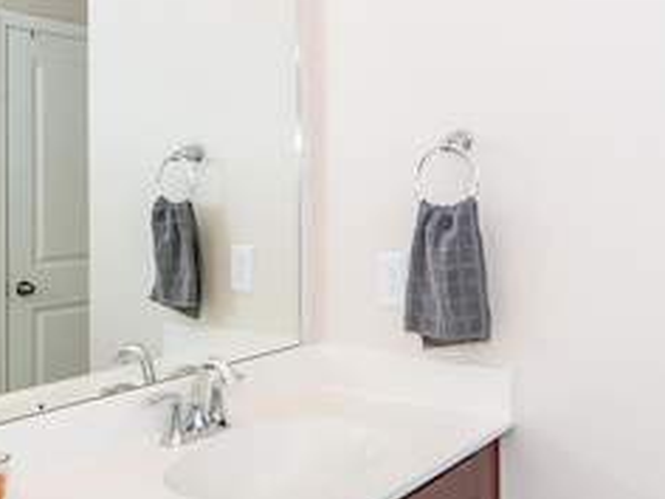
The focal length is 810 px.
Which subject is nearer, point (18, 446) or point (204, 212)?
point (18, 446)

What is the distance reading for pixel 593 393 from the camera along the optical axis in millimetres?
1437

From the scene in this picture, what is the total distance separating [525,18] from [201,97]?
0.69 metres

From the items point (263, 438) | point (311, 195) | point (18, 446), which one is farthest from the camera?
point (311, 195)

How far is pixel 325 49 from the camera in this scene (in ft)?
6.17

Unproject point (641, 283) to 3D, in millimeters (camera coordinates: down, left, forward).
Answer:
(61, -550, 1372)

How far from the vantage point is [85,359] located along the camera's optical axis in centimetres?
151

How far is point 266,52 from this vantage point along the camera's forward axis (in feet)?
6.15

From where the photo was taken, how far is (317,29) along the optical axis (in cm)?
190

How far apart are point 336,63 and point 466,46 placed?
1.15ft

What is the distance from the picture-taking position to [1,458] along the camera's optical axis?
121 centimetres

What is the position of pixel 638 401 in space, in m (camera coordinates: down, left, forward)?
(0.27, -0.55, 1.38)

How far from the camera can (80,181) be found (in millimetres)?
1528

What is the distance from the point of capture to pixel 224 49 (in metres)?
1.83

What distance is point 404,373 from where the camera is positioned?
172cm

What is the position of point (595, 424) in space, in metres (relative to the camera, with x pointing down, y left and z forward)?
(0.33, -0.49, 1.43)

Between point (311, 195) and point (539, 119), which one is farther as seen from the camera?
point (311, 195)

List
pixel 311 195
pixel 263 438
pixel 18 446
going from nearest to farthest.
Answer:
pixel 18 446 → pixel 263 438 → pixel 311 195

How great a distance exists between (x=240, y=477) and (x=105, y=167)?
0.63m

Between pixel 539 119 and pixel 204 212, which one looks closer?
pixel 539 119

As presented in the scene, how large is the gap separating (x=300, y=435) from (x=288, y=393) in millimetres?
211

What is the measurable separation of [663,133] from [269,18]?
36.9 inches

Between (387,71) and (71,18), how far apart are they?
615 mm
